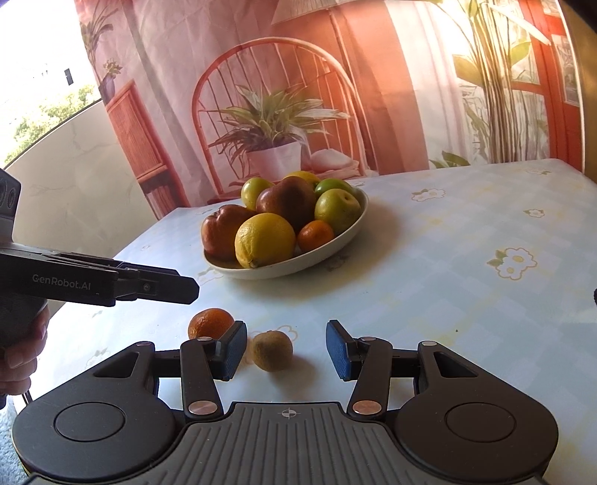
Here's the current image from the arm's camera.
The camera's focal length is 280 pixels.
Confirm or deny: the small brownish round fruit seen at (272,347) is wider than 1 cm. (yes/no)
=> yes
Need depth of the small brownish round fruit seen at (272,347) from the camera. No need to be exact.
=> 6 in
